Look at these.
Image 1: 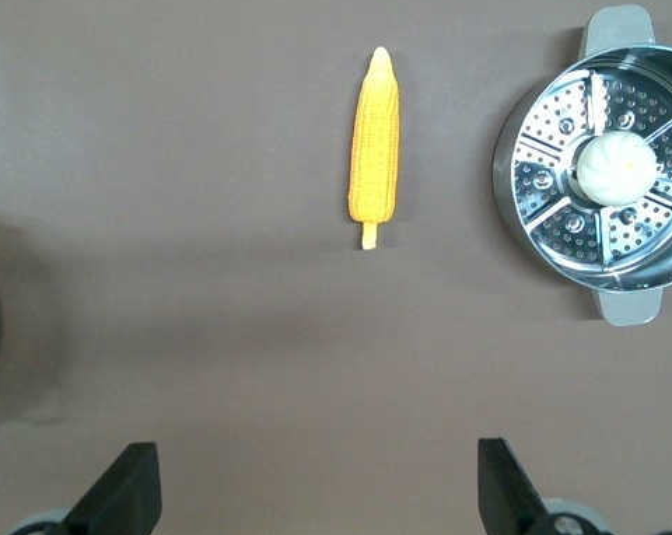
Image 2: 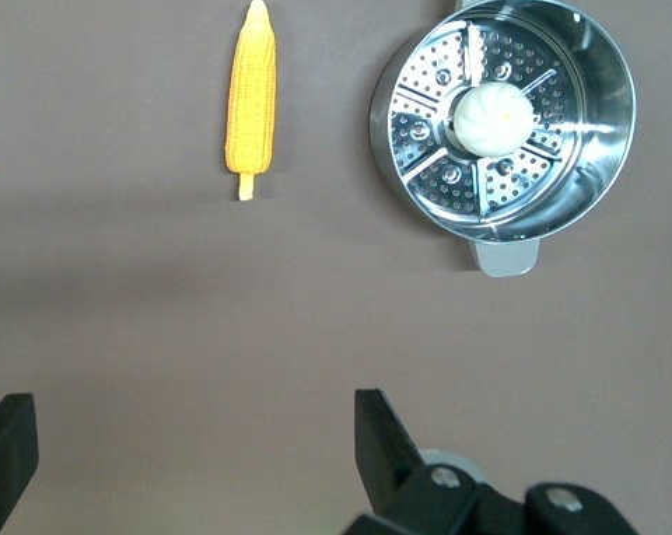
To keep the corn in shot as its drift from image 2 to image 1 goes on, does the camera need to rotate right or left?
right
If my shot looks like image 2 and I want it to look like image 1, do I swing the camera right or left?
left
